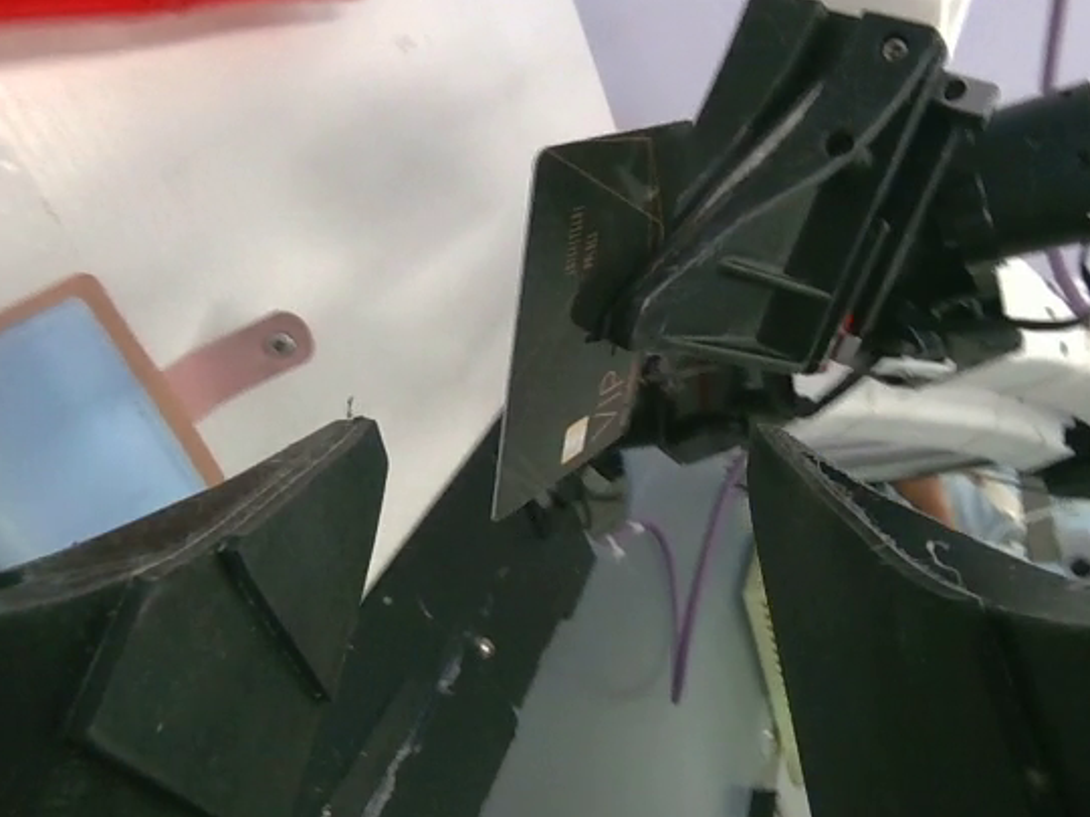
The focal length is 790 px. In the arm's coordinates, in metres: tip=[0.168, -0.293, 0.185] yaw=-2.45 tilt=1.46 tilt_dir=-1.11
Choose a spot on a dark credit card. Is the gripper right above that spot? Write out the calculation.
Dark credit card: at (604, 196)
Going straight down, the gripper lands at: (30, 511)
Gap right in the image ≈ -0.002 m
Gap up in the image ≈ 0.050 m
Image right, in the arm's axes = (cos(yaw), sin(yaw)) = (cos(-2.45), sin(-2.45)) = (-0.770, -0.638)
Image up, in the arm's axes = (-sin(yaw), cos(yaw)) = (0.638, -0.770)
Move = gap right × image right + gap up × image up = -0.002 × (-0.770, -0.638) + 0.050 × (0.638, -0.770) = (0.033, -0.037) m
Target = tip + move = (0.168, -0.293) + (0.033, -0.037) = (0.201, -0.330) m
Distance to move = √(0.033² + (-0.037)²) = 0.050 m
Lined up (within 0.02 m)? 0.050 ≥ 0.02, so no
